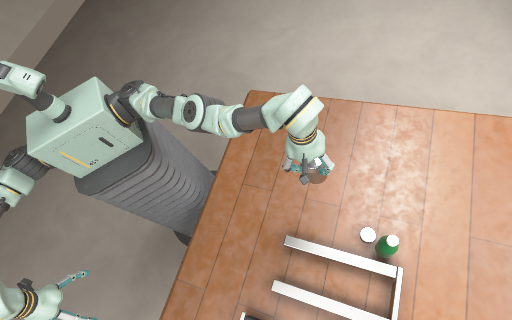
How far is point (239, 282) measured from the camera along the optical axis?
3.489ft

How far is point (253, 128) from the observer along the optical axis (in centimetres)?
59.8

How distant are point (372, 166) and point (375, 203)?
15.2 cm

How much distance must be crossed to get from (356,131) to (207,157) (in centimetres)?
143.3

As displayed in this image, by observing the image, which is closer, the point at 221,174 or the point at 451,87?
the point at 221,174

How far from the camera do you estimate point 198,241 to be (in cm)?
117.2

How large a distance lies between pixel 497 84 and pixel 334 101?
1569 millimetres

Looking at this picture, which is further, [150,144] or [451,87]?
[451,87]

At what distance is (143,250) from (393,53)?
255.4 centimetres

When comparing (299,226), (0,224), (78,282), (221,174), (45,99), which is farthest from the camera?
(0,224)

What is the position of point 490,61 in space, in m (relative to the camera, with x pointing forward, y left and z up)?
(2.110, -1.750, 0.735)

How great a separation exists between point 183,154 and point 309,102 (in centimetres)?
101.7

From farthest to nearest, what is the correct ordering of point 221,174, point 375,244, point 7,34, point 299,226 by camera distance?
point 7,34, point 221,174, point 299,226, point 375,244

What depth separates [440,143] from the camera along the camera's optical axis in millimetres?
1099

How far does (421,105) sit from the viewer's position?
209.6 cm

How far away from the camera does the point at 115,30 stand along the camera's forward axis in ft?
11.531

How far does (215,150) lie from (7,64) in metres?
1.685

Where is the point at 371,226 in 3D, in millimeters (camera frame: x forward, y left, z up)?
(1033, -422, -243)

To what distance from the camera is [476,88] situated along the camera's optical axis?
2047 millimetres

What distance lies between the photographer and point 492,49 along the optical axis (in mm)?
2147

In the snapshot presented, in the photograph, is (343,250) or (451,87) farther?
(451,87)

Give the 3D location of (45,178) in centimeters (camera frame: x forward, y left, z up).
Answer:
(272.7, 203.1, -17.8)

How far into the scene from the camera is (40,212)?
2.560m
